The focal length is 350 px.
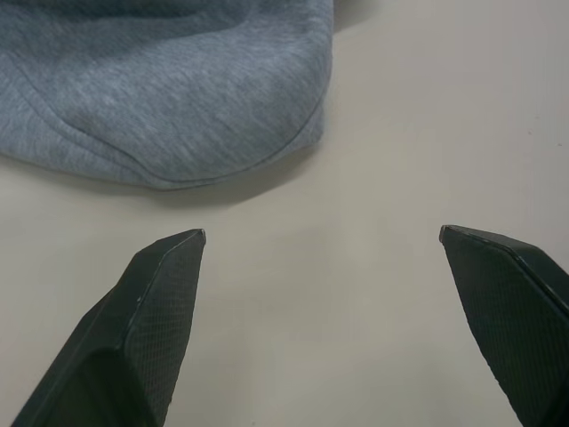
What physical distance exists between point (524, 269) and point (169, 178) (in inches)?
4.78

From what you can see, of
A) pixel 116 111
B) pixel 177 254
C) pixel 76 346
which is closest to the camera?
pixel 76 346

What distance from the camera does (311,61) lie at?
0.458 feet

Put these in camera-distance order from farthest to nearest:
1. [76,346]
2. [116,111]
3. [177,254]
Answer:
[116,111] → [177,254] → [76,346]

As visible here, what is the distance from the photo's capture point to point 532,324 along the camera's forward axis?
65 mm

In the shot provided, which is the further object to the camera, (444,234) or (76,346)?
(444,234)

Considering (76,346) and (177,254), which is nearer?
(76,346)

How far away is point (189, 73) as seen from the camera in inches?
5.25

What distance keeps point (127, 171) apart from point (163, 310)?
0.294 feet

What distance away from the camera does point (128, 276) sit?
6.8cm

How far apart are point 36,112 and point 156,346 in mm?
126

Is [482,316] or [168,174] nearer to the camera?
[482,316]

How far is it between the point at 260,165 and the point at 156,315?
3.79 inches

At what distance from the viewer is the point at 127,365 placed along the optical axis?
0.186 ft

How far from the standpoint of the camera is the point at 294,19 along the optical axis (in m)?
0.15

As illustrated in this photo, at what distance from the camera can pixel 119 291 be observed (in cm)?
6.5

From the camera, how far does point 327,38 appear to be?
0.14 m

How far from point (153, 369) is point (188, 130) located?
9.2 centimetres

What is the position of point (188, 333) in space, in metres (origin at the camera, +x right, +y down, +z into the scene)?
(-0.023, 0.028, 0.084)

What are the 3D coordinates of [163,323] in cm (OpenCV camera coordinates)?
(-2.4, 2.1, 6.9)

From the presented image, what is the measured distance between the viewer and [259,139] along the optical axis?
142mm

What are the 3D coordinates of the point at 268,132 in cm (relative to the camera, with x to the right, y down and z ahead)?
(-0.6, -3.3, 14.2)

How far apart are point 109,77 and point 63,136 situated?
0.099ft
